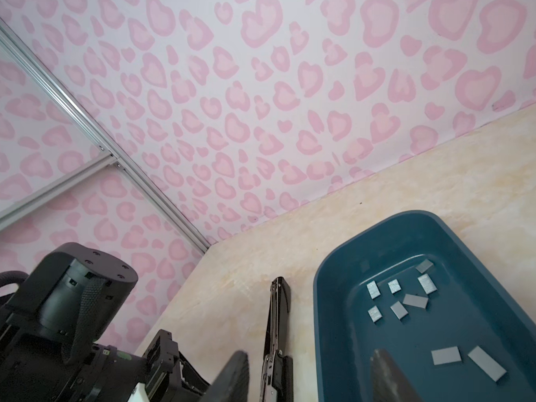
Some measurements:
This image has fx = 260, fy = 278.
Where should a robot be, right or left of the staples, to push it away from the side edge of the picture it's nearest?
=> right
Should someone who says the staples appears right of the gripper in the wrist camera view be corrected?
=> no
